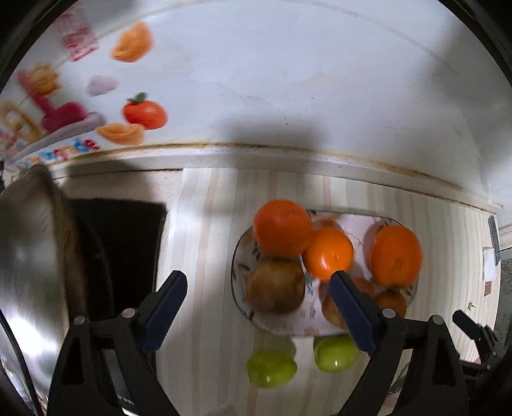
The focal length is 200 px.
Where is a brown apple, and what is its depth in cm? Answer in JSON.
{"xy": [275, 290], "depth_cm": 18.1}
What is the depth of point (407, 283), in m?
0.174
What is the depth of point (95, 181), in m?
0.283
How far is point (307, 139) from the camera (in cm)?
22.7
